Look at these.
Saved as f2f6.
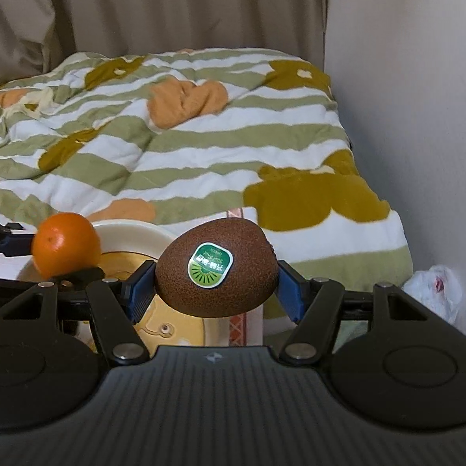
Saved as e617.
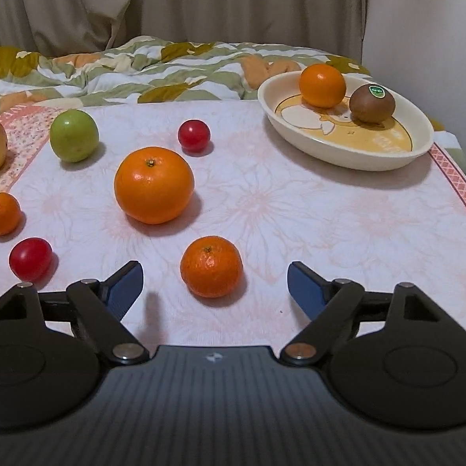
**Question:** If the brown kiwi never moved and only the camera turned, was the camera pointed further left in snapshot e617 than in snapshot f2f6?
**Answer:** yes

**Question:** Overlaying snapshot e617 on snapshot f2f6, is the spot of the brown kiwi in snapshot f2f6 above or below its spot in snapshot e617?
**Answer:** below

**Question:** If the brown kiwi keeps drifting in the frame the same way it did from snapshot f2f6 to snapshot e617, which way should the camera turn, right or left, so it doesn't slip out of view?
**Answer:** right

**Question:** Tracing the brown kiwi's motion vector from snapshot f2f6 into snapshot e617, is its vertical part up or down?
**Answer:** up

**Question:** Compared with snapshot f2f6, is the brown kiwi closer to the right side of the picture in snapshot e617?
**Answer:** yes

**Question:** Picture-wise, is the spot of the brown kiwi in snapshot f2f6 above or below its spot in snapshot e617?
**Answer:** below

